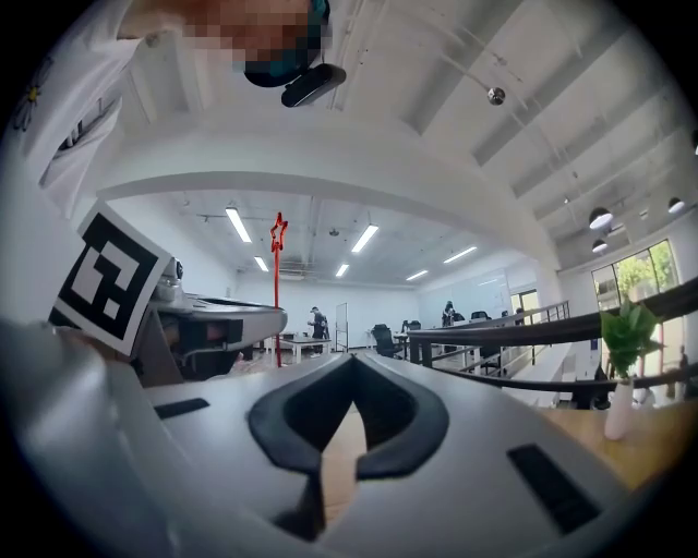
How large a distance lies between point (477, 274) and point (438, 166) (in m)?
4.232

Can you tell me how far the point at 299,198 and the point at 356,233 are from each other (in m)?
1.876

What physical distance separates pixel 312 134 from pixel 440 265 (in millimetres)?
5805

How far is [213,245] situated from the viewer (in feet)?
12.294

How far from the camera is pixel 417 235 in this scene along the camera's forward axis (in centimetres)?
452.7

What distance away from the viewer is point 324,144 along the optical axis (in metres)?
1.239

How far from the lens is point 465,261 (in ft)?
16.080

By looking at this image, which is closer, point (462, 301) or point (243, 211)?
point (243, 211)

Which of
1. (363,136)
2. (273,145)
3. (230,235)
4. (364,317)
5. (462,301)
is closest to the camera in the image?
(273,145)

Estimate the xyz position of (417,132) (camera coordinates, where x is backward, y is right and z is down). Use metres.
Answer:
(-1.797, 0.916, -2.033)

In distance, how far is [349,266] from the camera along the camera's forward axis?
6211 millimetres

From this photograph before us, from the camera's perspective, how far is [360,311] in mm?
5872

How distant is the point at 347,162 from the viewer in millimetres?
1250

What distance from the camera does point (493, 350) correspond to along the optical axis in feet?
4.972

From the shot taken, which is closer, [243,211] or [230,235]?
[243,211]

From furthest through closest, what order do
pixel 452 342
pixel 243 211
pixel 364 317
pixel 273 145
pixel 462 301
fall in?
1. pixel 364 317
2. pixel 462 301
3. pixel 243 211
4. pixel 273 145
5. pixel 452 342

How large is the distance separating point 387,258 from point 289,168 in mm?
5110

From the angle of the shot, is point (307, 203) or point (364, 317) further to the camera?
point (364, 317)

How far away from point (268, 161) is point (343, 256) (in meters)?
4.626

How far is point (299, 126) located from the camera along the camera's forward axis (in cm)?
122.6

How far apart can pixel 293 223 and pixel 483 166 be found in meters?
4.123

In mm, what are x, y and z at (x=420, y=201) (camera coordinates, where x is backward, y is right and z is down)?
(-1384, 630, -696)

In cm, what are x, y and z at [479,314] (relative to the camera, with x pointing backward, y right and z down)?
(-264.9, 242.3, 73.0)
